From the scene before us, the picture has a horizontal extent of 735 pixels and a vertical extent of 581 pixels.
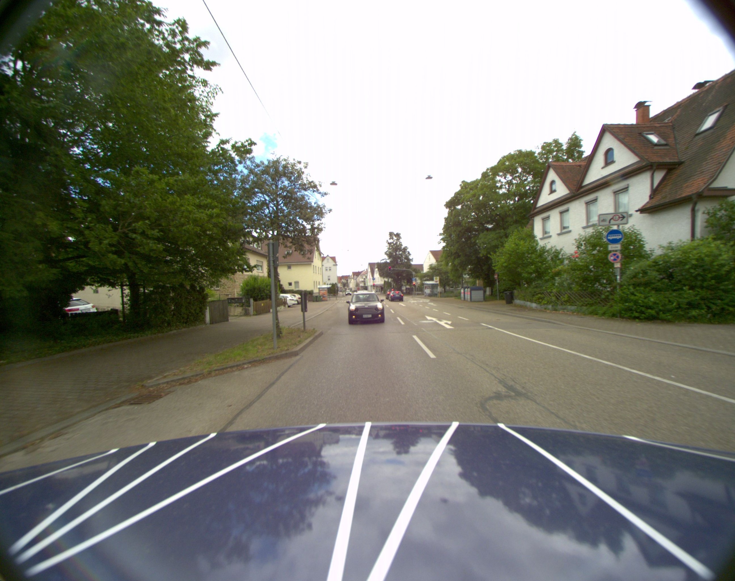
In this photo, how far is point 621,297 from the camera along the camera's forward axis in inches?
397

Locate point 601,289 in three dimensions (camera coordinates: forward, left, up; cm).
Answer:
(1162, -1048, 18)

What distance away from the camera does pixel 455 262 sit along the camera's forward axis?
3370 cm

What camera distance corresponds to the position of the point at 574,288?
47.3ft

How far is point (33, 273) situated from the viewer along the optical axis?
5.08 m

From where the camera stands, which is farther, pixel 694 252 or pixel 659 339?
pixel 694 252

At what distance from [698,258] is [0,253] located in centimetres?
1892

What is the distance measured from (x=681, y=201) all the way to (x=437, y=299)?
27.8m

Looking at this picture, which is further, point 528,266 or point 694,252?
point 528,266

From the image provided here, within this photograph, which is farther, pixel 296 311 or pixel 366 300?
pixel 296 311

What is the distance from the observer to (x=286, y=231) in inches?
338

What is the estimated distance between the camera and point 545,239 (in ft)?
62.1

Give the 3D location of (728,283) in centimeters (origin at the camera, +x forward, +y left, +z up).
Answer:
(880, -1226, 34)

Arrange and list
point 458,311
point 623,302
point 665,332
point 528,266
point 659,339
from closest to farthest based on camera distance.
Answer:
point 659,339 < point 665,332 < point 623,302 < point 528,266 < point 458,311

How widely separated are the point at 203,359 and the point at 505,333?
10.1m

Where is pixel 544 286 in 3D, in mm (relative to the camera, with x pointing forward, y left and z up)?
(15612, -10585, 439)

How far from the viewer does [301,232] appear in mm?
8567

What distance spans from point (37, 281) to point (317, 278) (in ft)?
148

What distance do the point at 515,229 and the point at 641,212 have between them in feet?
37.1

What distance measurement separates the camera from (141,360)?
6.64 metres

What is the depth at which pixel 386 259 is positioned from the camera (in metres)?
73.2

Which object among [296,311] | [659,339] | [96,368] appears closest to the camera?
[96,368]

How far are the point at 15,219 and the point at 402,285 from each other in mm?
74824
